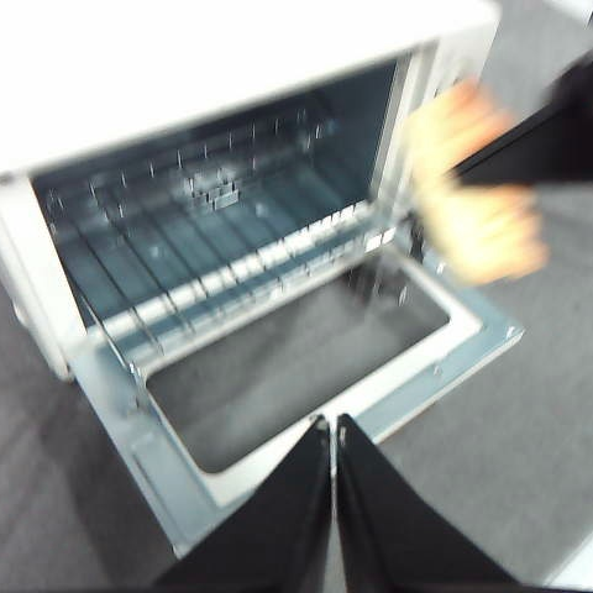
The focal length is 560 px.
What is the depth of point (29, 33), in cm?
30.3
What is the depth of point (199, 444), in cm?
38.8
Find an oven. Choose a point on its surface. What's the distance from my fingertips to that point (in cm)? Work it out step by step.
Where the fingertips would meet: pixel (338, 431), depth ≈ 12.3 cm
Oven: pixel (210, 295), depth ≈ 41.4 cm
Ahead = object depth - fingertip depth = 41.4 - 12.3 = 29.1 cm
Right of the fingertips ≈ -9.2 cm
Down from the fingertips ≈ -3.1 cm
Distance = sqrt(ahead^2 + right^2 + down^2) = sqrt(29.1^2 + (-9.2)^2 + (-3.1)^2) = 30.7 cm
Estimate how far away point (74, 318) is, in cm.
34.2
